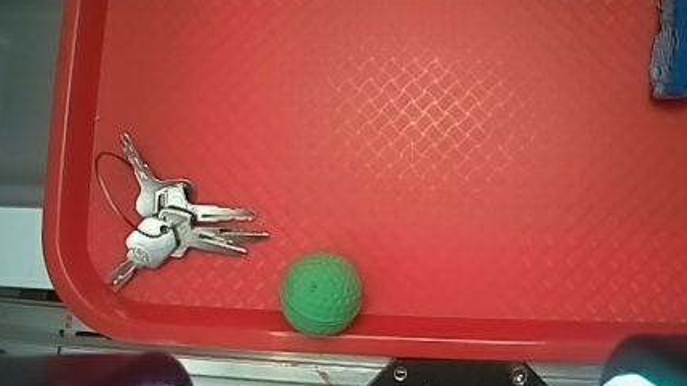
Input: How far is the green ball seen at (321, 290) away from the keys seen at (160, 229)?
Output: Roughly 9.8 cm
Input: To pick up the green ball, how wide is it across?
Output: Roughly 4.1 cm
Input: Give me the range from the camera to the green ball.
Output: Roughly 26.0 cm
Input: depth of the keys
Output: Roughly 28.5 cm
